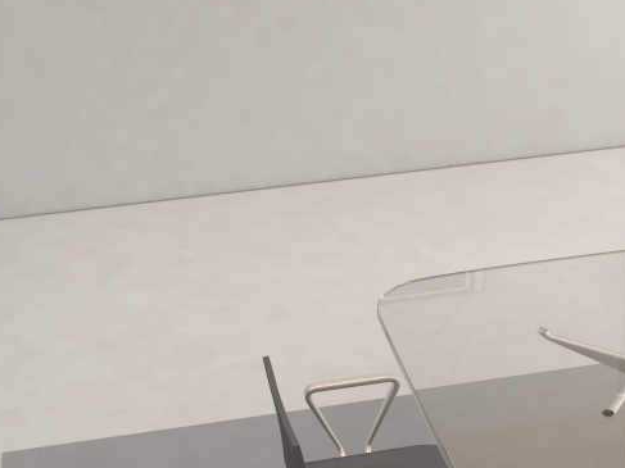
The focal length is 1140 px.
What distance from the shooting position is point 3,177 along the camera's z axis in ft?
19.2

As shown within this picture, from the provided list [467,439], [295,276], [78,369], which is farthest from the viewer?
[295,276]

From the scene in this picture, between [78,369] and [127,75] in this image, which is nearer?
[78,369]

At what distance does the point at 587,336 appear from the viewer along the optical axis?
11.0 feet

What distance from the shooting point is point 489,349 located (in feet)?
10.9

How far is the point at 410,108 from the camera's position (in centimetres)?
619

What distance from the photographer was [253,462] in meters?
4.03

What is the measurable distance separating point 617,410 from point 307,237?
277 centimetres

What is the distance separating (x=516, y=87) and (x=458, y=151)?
0.47 meters

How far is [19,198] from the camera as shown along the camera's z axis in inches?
233

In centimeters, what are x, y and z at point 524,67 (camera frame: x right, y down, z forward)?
(115, -91, 623)

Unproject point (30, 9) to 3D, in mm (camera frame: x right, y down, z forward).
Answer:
(-1390, -1106, 5518)

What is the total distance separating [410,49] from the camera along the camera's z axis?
6045mm

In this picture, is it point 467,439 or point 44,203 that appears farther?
point 44,203

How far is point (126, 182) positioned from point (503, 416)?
3.43m

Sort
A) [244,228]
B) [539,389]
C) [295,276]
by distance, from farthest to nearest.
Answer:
[244,228]
[295,276]
[539,389]

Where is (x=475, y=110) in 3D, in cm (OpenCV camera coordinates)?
(89, -68, 628)

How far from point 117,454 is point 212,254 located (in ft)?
5.23

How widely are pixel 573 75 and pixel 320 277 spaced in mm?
2049

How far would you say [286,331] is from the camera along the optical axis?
484 centimetres

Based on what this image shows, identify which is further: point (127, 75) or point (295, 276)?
point (127, 75)

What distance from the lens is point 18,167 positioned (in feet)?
19.2

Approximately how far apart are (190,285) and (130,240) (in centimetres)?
60
